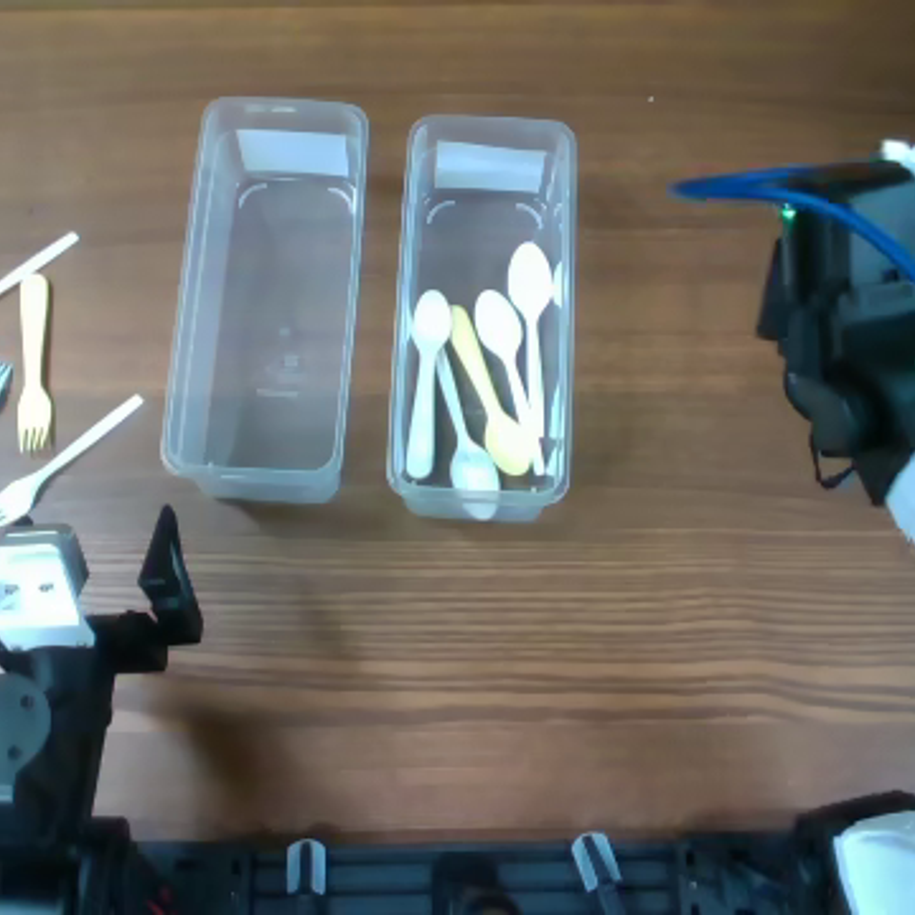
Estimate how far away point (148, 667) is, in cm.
72.9
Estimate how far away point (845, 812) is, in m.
0.705
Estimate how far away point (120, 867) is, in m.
0.698
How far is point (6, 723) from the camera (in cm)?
58.7
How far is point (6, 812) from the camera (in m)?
0.569
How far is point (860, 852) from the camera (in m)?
0.654
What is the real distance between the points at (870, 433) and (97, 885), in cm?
46.9
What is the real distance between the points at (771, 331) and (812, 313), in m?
0.151
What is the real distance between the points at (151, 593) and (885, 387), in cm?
43.1
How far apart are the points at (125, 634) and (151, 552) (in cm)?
5.4
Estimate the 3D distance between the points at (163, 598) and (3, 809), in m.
0.172
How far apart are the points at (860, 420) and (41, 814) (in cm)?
45.3
